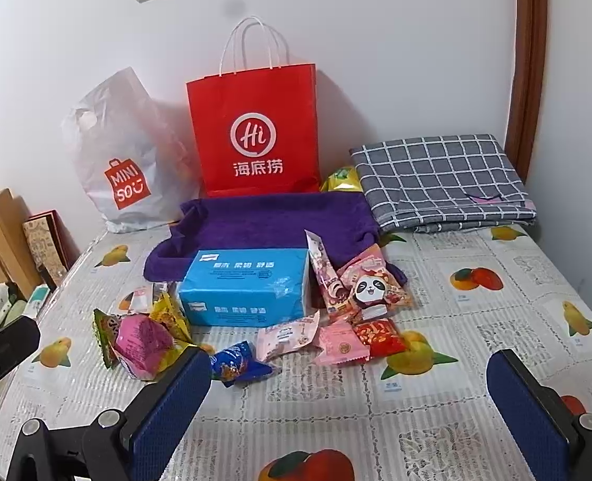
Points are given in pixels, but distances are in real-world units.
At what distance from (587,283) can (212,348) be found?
0.660 m

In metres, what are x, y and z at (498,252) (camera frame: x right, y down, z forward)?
(0.325, 0.016, 0.450)

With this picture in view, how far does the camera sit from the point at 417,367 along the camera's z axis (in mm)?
304

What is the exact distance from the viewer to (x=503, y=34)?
19.67 inches

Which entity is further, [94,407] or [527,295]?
[527,295]

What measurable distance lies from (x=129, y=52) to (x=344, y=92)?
49.1cm

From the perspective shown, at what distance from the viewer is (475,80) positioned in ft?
1.875

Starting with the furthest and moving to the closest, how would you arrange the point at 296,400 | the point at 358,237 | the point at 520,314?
the point at 358,237 → the point at 520,314 → the point at 296,400

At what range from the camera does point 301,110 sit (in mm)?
535

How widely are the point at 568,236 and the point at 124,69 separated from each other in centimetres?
92.6

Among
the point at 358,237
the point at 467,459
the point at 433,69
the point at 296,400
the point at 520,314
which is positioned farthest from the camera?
the point at 433,69

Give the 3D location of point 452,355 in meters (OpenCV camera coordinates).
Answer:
(0.168, 0.126, 0.308)

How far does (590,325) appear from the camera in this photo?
11.39 inches

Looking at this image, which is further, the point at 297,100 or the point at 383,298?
the point at 297,100

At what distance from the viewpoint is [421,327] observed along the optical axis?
1.153 ft

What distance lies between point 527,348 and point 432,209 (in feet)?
0.968

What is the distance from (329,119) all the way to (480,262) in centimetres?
41.9

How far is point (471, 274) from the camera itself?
41.4cm

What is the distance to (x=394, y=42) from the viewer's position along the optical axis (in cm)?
54.9

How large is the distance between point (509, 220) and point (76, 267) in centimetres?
85.9

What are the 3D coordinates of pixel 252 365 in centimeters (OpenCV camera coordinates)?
(-4.8, 12.9, 32.0)

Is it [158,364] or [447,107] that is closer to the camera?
[158,364]

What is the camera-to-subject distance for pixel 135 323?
1.039ft
